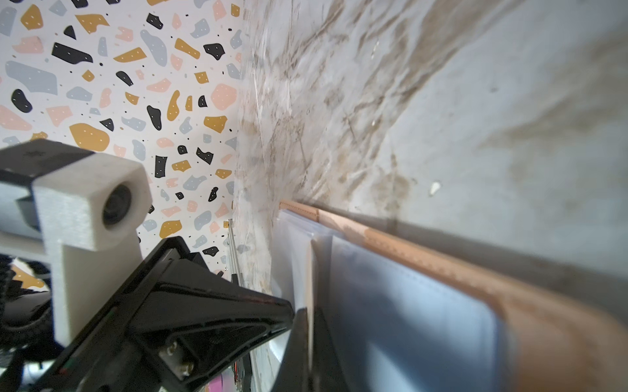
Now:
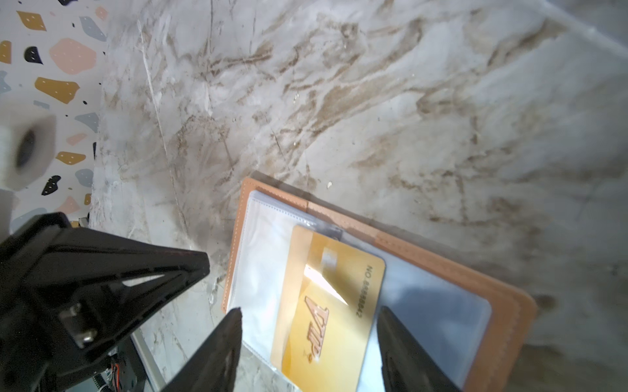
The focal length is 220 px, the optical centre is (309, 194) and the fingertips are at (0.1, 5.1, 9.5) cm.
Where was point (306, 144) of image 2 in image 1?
[391, 119]
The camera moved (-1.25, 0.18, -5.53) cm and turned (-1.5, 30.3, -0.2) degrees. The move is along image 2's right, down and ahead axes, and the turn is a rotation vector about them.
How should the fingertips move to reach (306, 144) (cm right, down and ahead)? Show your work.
Same point in image 1: (391, 119)
Lens distortion: small
Corrected for the turn = (391, 119) rotated by (1.5, -30.3, 0.2) degrees = (271, 116)
Disparity in x = 271 - 306 = -35 px
Pixels from centre = 271 - 309 = -38 px
Depth = (focal length * move right - pixels from centre * move ahead) / disparity = (220 * (-1.25) - (-38) * (-5.53)) / (-35) = (-275 - 210.14) / (-35) = -485.14 / (-35) = 13.9 cm
Right of the camera ~ -0.2 cm
Down from the camera ~ -3.0 cm
From the fingertips = (right, down, depth) - fingertips = (-0.2, -3.0, 13.9) - (0.1, 5.1, 9.5) = (-0.3, -8.1, 4.4) cm
Between the fingers? no
